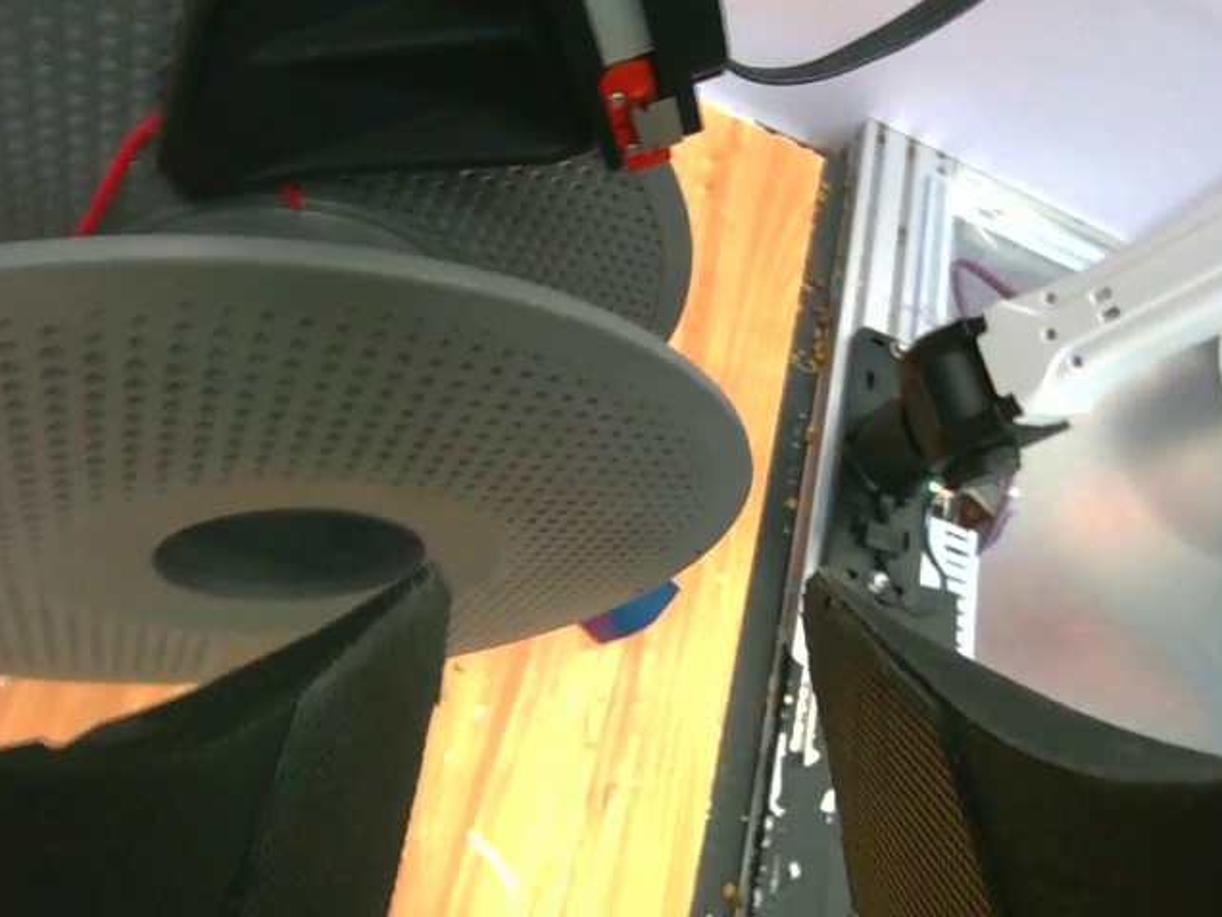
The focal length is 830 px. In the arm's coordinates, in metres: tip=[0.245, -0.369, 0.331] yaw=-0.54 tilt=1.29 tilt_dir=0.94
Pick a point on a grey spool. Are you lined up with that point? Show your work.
Grey spool: pixel (77, 396)
Going straight down, the gripper lands at: (452, 728)
Error right in the image ≈ -0.083 m
Error up in the image ≈ 0.008 m
Image right, in the arm's axes = (cos(yaw), sin(yaw)) = (cos(-0.54), sin(-0.54)) = (0.858, -0.514)
Image up, in the arm's axes = (-sin(yaw), cos(yaw)) = (0.514, 0.858)
Move = error right × image right + error up × image up = -0.083 × (0.858, -0.514) + 0.008 × (0.514, 0.858) = (-0.067, 0.050) m
Goal = tip + move = (0.245, -0.369) + (-0.067, 0.050) = (0.178, -0.319) m
Distance to move = √((-0.067)² + 0.050²) = 0.084 m
Lined up (within 0.02 m)? 0.084 ≥ 0.02, so no
